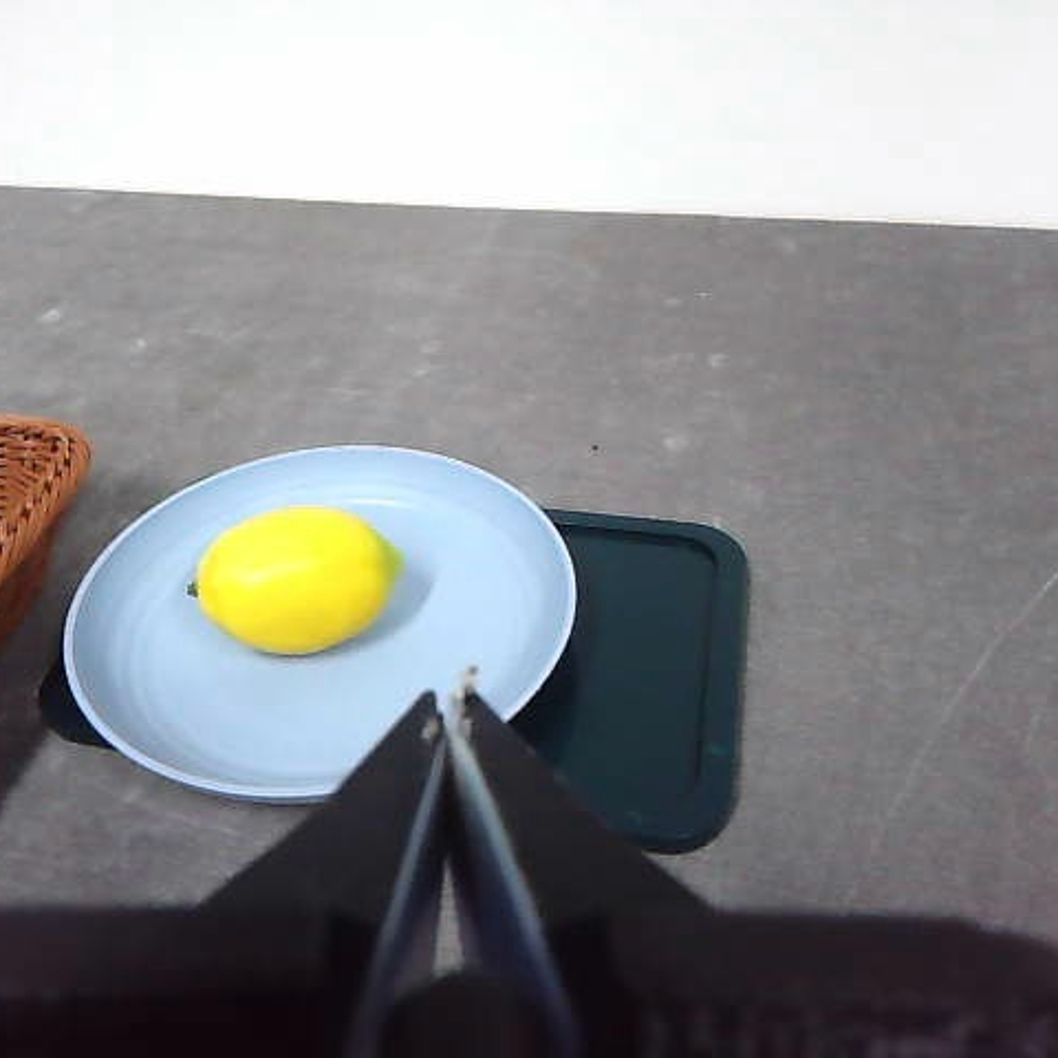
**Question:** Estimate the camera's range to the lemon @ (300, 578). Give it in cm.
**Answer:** 36.3 centimetres

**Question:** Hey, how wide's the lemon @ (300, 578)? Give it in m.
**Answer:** 0.065 metres

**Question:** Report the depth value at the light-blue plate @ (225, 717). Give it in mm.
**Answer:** 373 millimetres

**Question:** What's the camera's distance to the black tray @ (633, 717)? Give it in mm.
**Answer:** 369 millimetres

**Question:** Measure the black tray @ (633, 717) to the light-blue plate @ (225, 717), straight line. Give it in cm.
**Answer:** 15.2 centimetres

